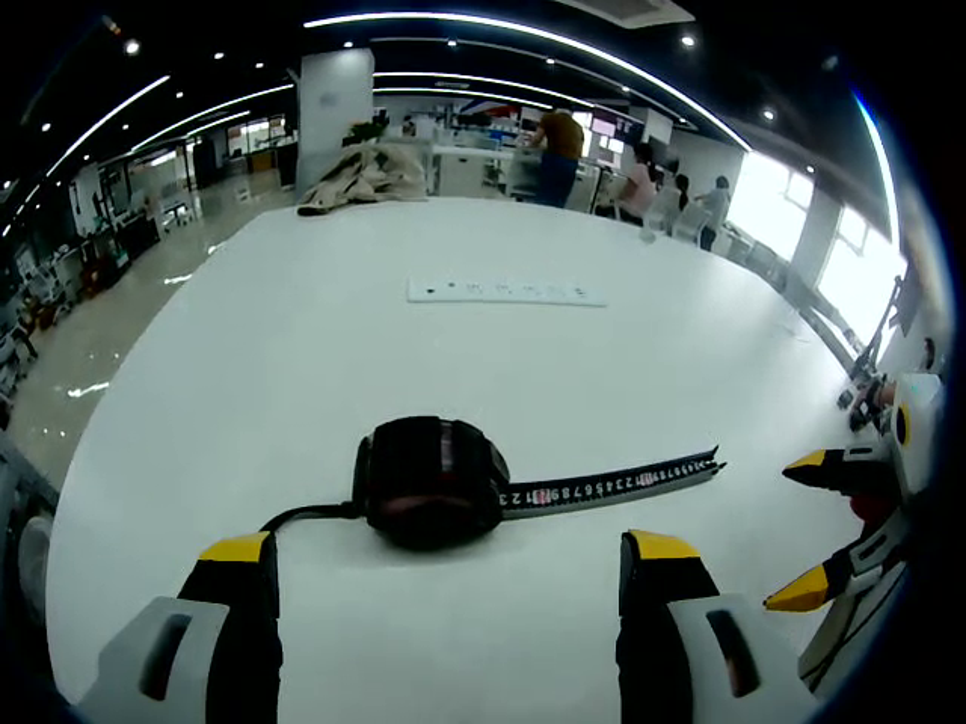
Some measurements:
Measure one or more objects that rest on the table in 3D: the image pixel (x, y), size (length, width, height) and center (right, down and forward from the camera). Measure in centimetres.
1. black tape measure: [421, 481], [37.7, 4.3, 8.4], [5.4, 7.7, 19.2] cm

